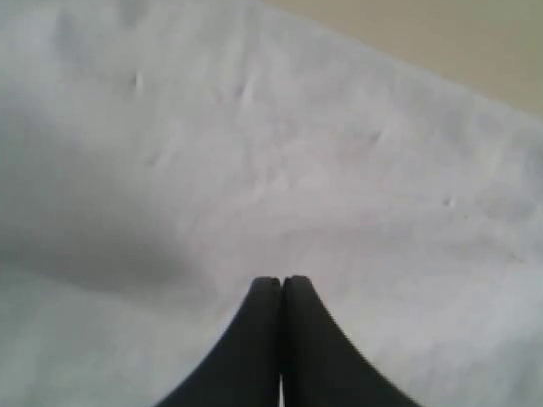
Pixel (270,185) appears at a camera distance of 6.6 inches.
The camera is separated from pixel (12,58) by 6.5 inches.
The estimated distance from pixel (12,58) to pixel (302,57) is 3.9 inches.
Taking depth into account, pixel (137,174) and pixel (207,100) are 1.4 inches apart.
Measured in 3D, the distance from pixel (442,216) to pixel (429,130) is 1.2 inches.
